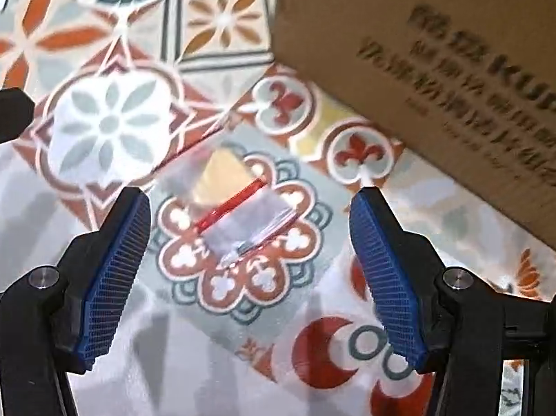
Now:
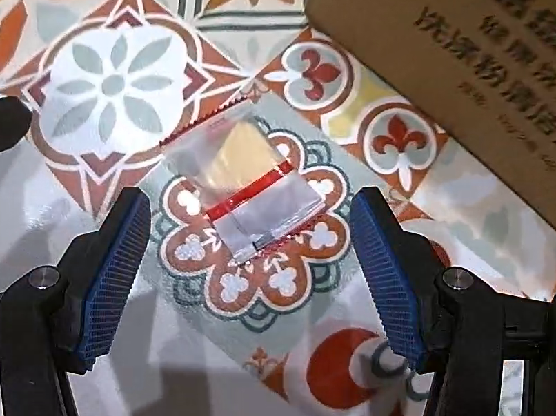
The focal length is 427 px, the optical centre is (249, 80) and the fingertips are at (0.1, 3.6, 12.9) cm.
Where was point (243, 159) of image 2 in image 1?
[223, 178]
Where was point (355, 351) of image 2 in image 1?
[333, 337]
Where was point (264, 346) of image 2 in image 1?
[253, 336]
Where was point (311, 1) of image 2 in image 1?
[275, 40]
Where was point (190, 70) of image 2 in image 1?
[174, 108]
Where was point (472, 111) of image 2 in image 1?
[420, 122]
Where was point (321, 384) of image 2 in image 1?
[305, 367]
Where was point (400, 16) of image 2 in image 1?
[347, 47]
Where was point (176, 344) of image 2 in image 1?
[176, 339]
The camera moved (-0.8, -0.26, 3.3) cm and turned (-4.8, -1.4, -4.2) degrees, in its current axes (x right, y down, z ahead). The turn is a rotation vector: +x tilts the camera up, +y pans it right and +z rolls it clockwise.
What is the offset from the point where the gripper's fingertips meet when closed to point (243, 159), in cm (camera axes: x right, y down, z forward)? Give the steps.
Match in image 1: (223, 178)
Lens distortion: too large to triangulate
Estimated depth ≈ 17.0 cm
Right of the camera = (x − centre x) × depth / focal length = (243 − 249) × 17.0 / 427 = -0.2 cm
Down from the camera = (y − centre y) × depth / focal length = (159 − 80) × 17.0 / 427 = 3.1 cm
From the fingertips = (right, down, depth) − fingertips = (-0.2, 3.1, 17.0) − (0.1, 3.6, 12.9) = (-0.3, -0.5, 4.1) cm
Between the fingers? no
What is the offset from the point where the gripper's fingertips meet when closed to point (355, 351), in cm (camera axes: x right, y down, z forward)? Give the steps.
Match in image 1: (333, 337)
Lens distortion: too large to triangulate
Estimated depth ≈ 14.0 cm
Right of the camera ≈ 4.2 cm
Down from the camera ≈ 10.7 cm
From the fingertips = (right, down, depth) − fingertips = (4.2, 10.7, 14.0) − (0.1, 3.6, 12.9) = (4.1, 7.1, 1.1) cm
Between the fingers? no
